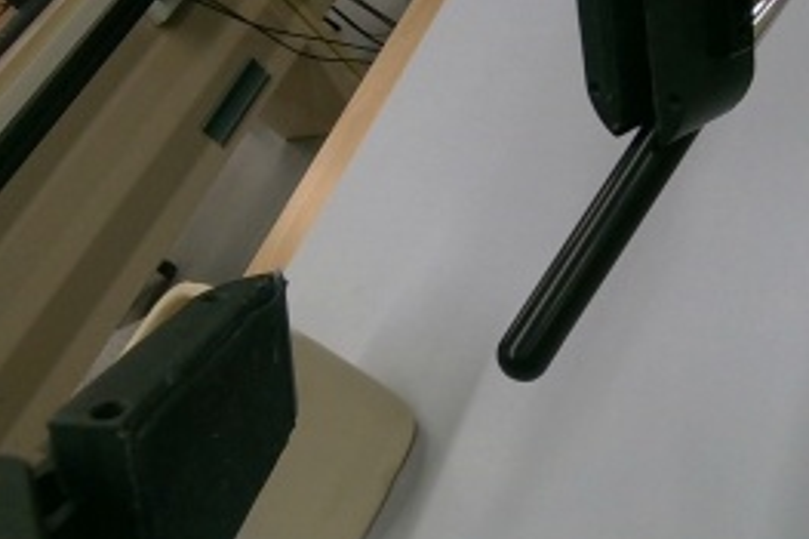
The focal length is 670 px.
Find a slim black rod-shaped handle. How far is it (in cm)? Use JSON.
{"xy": [539, 331], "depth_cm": 14.5}
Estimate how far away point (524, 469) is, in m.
0.271
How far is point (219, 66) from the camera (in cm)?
149.7
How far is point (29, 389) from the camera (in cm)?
126.4
